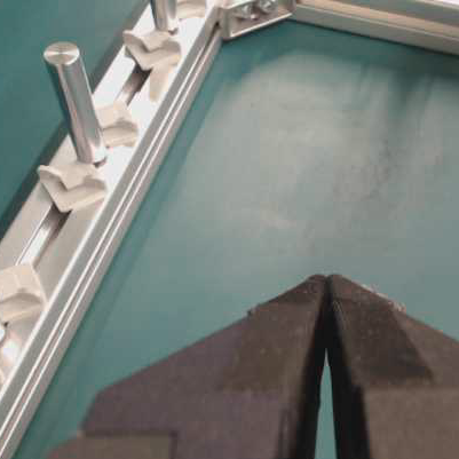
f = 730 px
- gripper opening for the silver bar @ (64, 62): 0.011 metres
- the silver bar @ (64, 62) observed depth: 0.240 metres
